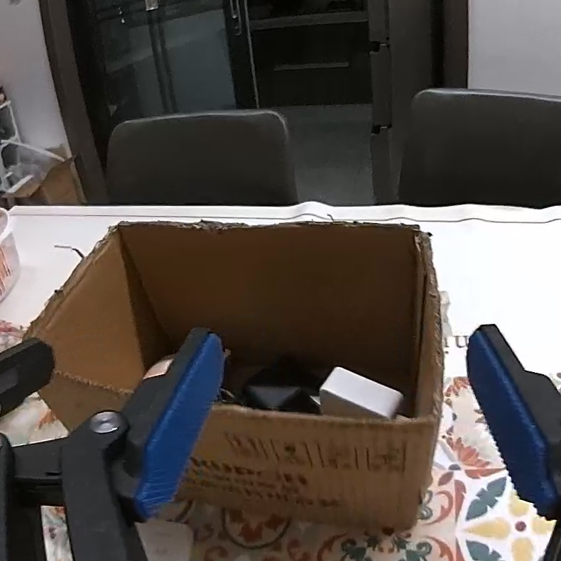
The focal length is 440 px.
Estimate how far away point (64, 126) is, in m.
1.514
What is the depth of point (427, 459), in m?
0.174
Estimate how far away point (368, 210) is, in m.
0.596
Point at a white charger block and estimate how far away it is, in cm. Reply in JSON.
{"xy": [345, 392], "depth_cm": 27.5}
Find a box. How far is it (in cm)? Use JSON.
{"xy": [349, 295], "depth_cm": 30.9}
